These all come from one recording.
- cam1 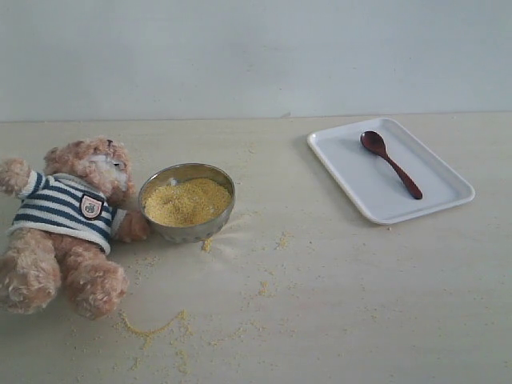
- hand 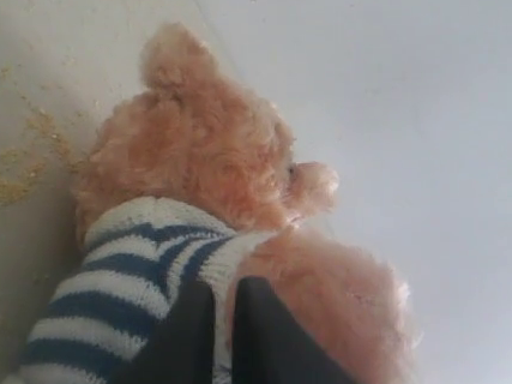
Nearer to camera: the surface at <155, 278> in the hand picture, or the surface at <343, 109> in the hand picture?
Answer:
the surface at <155, 278> in the hand picture
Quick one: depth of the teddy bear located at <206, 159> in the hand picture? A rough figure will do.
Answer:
roughly 23 cm
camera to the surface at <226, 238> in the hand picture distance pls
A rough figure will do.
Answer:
roughly 20 cm
